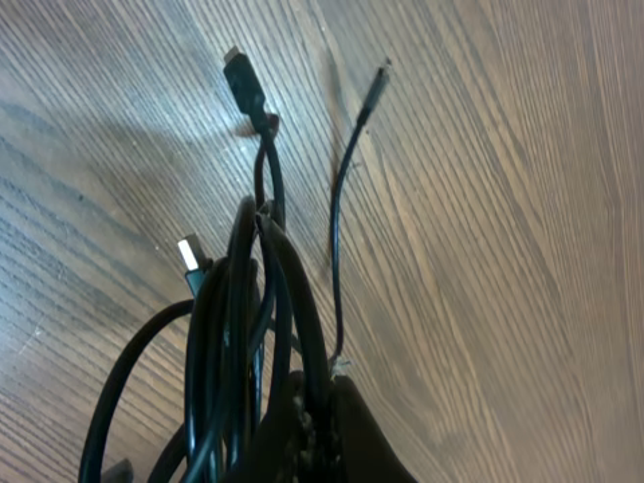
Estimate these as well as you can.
black plug position in the image: column 246, row 87
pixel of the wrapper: not found
